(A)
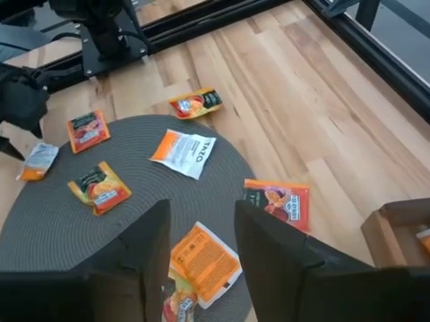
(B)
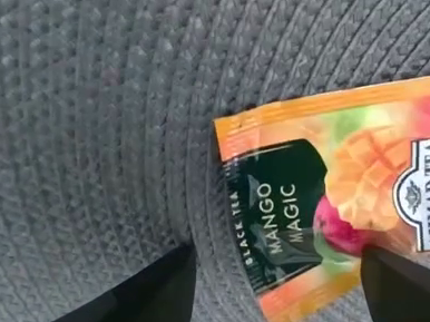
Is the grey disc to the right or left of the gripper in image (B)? Left
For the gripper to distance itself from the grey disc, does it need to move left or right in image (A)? Right
